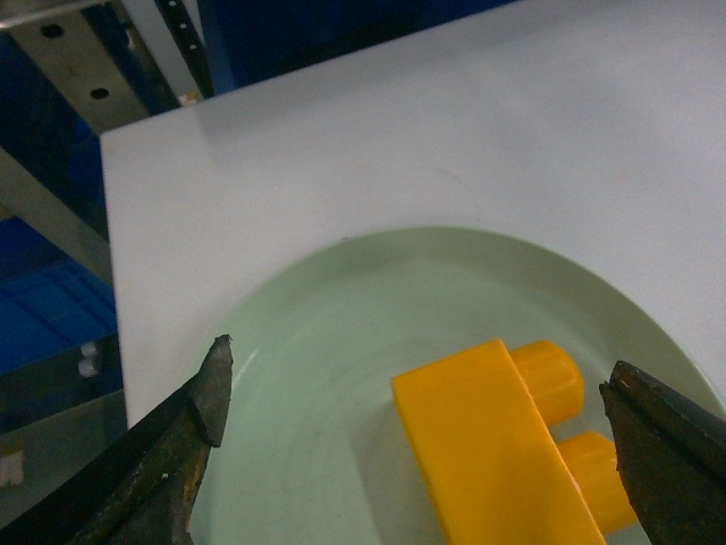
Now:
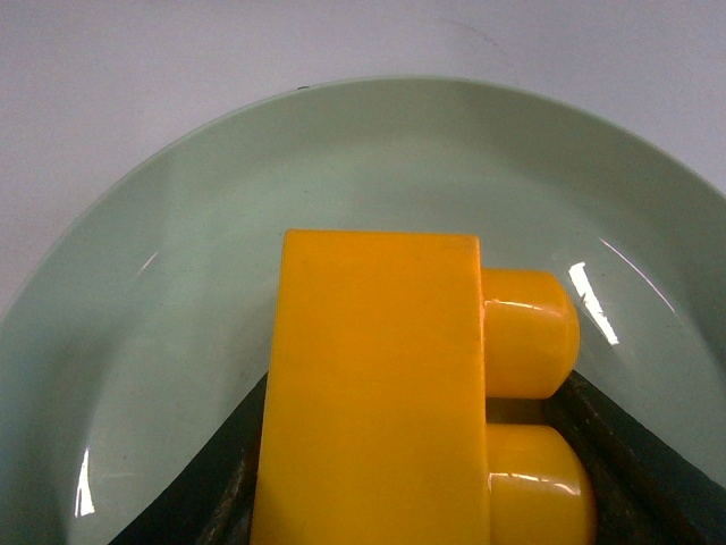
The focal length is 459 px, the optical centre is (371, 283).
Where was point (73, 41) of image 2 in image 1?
[163, 203]
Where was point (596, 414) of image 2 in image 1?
on the gripper
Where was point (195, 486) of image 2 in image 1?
on the gripper
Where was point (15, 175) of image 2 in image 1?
[134, 299]
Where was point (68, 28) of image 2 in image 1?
[160, 195]
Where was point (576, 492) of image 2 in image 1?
moved
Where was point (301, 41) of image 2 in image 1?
[316, 186]
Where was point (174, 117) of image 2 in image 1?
[234, 249]
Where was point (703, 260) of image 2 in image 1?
[594, 318]
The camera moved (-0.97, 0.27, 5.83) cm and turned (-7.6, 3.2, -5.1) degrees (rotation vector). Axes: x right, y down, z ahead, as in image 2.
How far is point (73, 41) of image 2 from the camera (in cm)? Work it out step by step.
Match in image 1: (163, 203)
Lens distortion: small
With the camera's turn undone = (163, 203) rotated by (7.6, -3.2, 5.1) degrees = (134, 114)
Parallax in y = 114 − 41 = 73 px
Pixels from centre = 114 − 283 = -169 px
Depth = (focal length × move down − pixels from centre × move ahead) / parallax = (459 × 0.27 − (-169) × 5.83) / 73 = (123.93 − (-985.27)) / 73 = 1109.2 / 73 = 15.2 cm
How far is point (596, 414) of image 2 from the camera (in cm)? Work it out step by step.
Match in image 1: it moves with the camera, so can't triangulate
Estimated depth ≈ 7.6 cm
